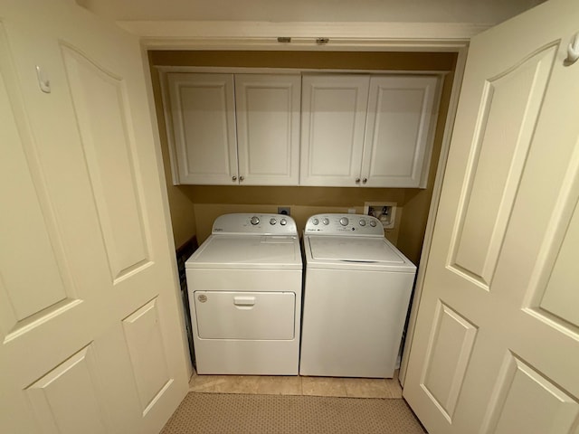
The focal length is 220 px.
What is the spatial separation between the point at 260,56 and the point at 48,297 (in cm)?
157

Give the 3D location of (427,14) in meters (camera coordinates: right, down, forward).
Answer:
(0.60, -0.88, 0.97)

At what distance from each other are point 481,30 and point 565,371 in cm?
133

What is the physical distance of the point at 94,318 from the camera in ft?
2.82

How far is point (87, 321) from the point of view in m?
0.84

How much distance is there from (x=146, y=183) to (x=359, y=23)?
1196mm

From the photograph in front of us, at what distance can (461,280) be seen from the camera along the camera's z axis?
3.35 feet

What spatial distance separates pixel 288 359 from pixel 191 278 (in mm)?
874

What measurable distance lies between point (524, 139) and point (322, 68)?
1108mm

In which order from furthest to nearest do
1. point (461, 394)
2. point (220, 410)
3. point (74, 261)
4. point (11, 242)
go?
point (220, 410) > point (461, 394) > point (74, 261) > point (11, 242)

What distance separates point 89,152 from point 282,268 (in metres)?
1.02

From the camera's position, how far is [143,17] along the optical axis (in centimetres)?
97

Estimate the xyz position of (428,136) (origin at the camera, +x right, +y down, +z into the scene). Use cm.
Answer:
(94, -55, 151)

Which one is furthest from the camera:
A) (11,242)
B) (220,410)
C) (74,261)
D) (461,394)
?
(220,410)

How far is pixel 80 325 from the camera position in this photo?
32.2 inches

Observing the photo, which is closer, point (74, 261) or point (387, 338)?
point (74, 261)

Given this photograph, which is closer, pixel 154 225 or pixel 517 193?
pixel 517 193

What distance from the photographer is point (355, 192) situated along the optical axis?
1919 mm

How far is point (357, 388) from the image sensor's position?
156 cm

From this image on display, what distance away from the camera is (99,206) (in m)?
0.83

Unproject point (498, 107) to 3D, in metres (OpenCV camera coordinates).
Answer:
(0.80, -0.42, 0.85)

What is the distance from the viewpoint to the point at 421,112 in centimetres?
146
